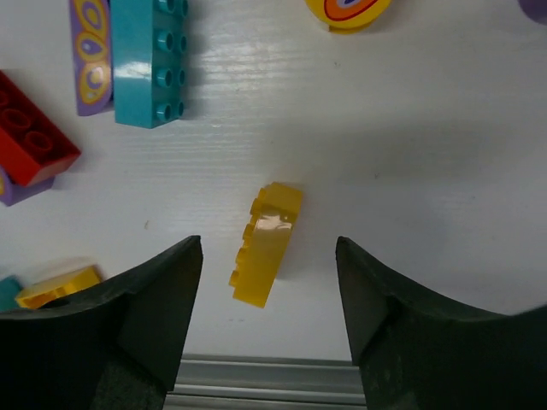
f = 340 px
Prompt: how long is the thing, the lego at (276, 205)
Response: 0.069 m.

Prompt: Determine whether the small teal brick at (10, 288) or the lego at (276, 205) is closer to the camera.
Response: The lego.

